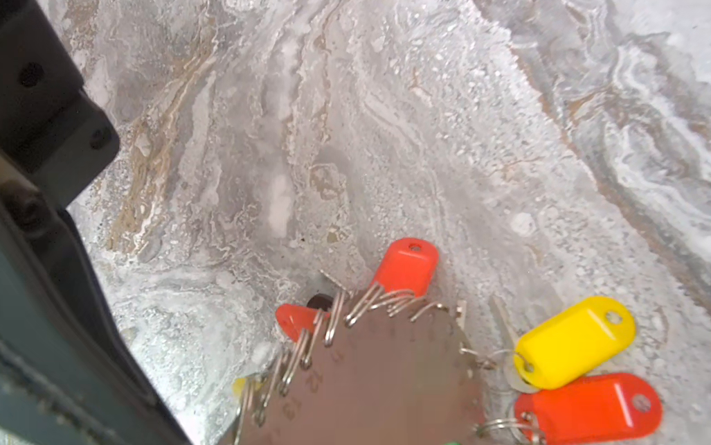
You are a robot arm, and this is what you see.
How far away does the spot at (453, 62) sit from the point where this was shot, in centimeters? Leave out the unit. 25.9
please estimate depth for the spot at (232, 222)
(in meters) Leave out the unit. 0.236
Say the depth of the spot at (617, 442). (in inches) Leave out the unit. 6.7
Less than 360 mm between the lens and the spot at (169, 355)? Yes.
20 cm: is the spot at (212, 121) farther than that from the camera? Yes.
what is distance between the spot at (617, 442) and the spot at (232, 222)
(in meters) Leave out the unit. 0.186
